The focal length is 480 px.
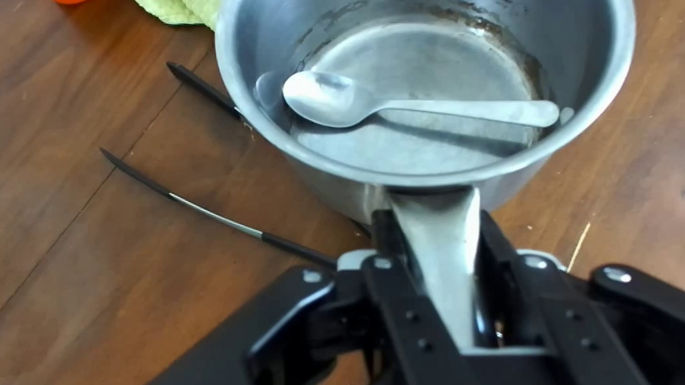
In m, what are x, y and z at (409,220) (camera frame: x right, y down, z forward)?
(0.021, 0.009, 0.148)

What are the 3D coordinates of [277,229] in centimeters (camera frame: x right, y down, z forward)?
(-4.8, 2.7, 35.5)

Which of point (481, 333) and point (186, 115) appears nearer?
point (481, 333)

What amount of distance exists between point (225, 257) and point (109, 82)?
18.2 cm

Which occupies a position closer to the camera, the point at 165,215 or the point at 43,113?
the point at 165,215

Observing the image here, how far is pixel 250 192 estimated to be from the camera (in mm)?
365

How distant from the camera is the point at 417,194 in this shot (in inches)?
6.14

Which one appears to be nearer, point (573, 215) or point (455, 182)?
point (455, 182)

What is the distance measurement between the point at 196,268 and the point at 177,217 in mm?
43

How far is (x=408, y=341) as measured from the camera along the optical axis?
90 mm

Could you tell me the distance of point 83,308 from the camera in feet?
1.16

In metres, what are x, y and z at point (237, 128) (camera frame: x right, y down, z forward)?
(-0.082, -0.051, 0.380)

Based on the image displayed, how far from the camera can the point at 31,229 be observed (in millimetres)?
374

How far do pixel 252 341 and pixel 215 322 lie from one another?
264 millimetres

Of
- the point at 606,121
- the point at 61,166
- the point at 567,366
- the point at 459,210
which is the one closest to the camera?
the point at 567,366

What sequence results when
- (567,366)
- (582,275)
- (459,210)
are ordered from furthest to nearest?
(582,275)
(459,210)
(567,366)

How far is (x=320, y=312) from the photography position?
115 mm

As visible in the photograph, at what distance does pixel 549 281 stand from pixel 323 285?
5.5cm

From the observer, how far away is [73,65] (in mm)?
410

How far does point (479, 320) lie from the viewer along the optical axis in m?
0.12

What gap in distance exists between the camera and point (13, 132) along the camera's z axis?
0.40 metres

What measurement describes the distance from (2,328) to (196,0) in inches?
11.28

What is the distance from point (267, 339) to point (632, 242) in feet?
1.03
